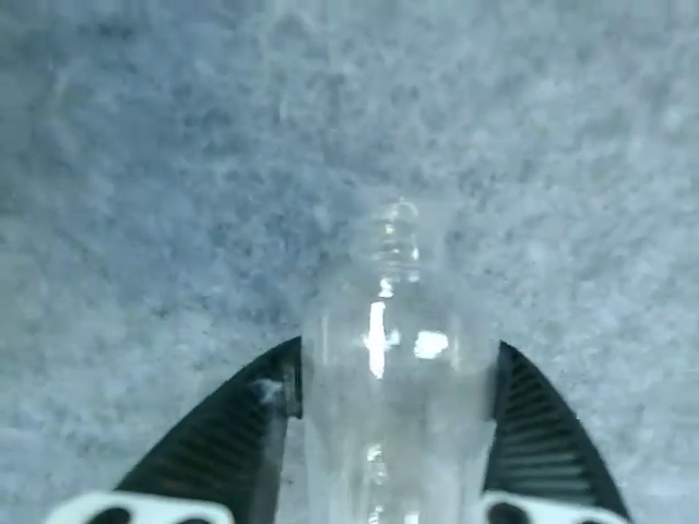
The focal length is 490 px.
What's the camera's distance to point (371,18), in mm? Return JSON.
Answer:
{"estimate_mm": 100}
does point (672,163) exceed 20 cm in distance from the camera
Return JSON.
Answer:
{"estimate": false}
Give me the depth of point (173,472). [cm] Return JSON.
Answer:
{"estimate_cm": 7.9}
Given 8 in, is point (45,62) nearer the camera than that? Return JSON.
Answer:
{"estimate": true}
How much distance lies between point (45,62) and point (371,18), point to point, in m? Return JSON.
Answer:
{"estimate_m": 0.069}
